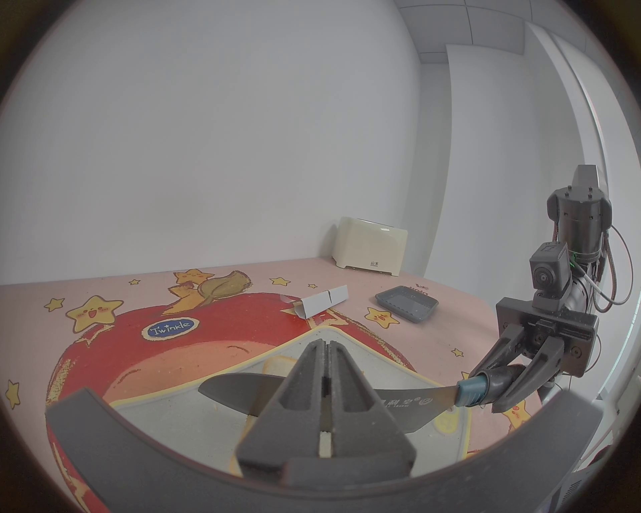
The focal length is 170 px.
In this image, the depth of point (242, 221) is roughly 32.9 centimeters.
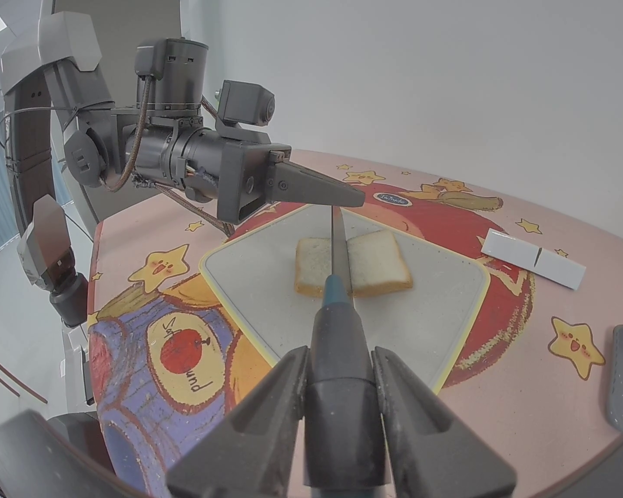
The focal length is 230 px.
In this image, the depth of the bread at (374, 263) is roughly 18.3 centimeters.
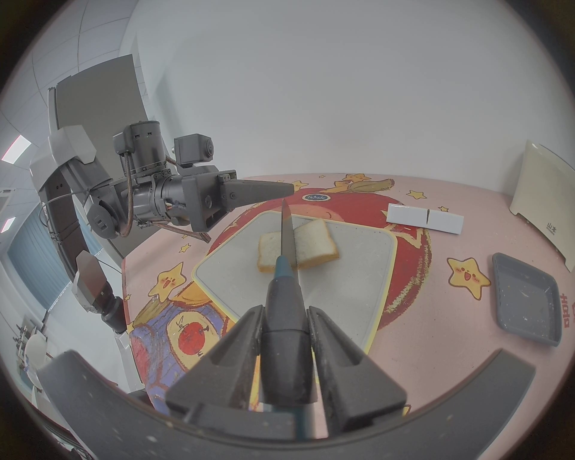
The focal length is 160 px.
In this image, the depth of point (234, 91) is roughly 40.3 centimeters.
